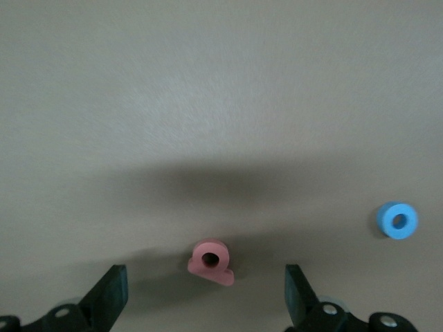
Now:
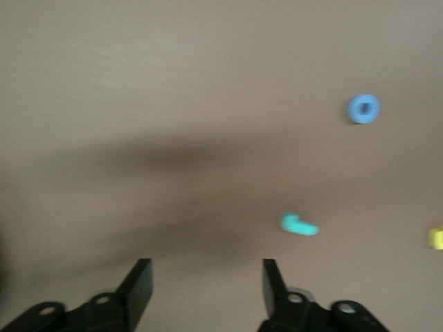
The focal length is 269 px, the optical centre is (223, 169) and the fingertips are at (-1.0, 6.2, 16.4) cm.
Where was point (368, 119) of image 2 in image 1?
[401, 234]
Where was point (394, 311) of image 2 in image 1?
out of view
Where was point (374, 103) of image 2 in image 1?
[412, 216]
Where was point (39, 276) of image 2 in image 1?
out of view
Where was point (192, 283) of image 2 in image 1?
out of view
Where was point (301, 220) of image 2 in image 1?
out of view
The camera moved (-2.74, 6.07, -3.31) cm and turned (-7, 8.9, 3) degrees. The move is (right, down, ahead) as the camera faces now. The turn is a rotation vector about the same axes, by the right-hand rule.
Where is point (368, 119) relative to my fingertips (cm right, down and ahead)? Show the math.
Same point in image 1: (401, 234)
Lens distortion: small
Corrected for the turn = (401, 234) rotated by (7, -8.9, -3) degrees = (345, 189)
Parallax in y = 189 - 119 = 70 px
Pixels from centre = 189 - 169 = 20 px
Depth = (focal length × move down - pixels from centre × move ahead) / parallax = (269 × 6.07 - 20 × (-3.31)) / 70 = (1632.83 - (-66.2)) / 70 = 1699.03 / 70 = 24.3 cm
Right of the camera = (x - centre x) × depth / focal length = (368 - 223) × 24.3 / 269 = 13.1 cm
Down from the camera = (y - centre y) × depth / focal length = (119 - 169) × 24.3 / 269 = -4.5 cm
From the fingertips = (right, down, depth) - fingertips = (13.1, -4.5, 24.3) - (-1.0, 6.2, 16.4) = (14.1, -10.7, 7.9) cm
Between the fingers? no
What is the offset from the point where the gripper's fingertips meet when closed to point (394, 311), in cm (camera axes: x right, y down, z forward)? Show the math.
Same point in image 1: out of view, so can't triangulate
Depth by eye ≈ 30.4 cm
Right of the camera ≈ 19.6 cm
Down from the camera ≈ 16.3 cm
From the fingertips = (right, down, depth) - fingertips = (19.6, 16.3, 30.4) - (-1.0, 6.2, 16.4) = (20.6, 10.1, 14.0) cm
Between the fingers? no
